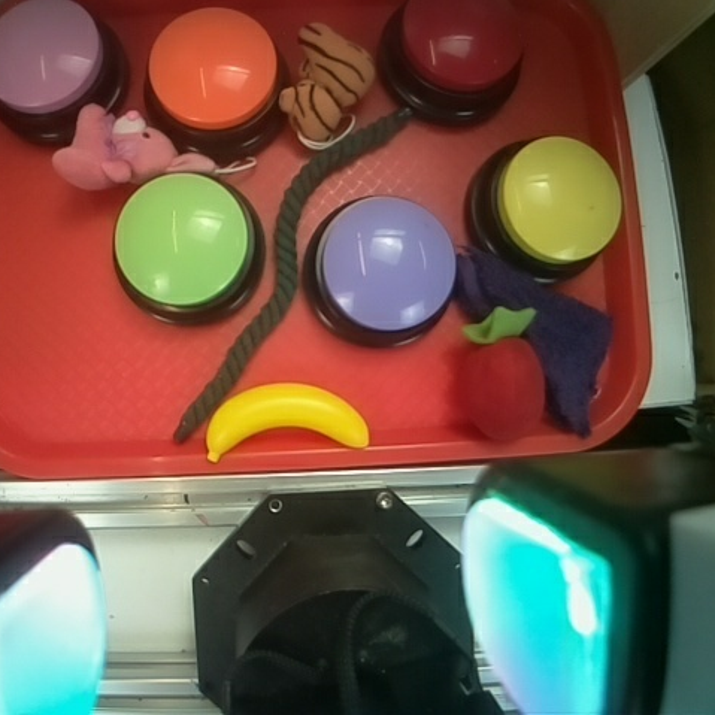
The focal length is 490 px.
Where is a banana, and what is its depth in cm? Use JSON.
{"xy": [266, 408], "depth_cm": 26.4}
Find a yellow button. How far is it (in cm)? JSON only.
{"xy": [559, 191], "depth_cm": 26.0}
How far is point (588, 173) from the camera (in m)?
0.26
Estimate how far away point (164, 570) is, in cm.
27.4
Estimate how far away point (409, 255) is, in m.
0.26
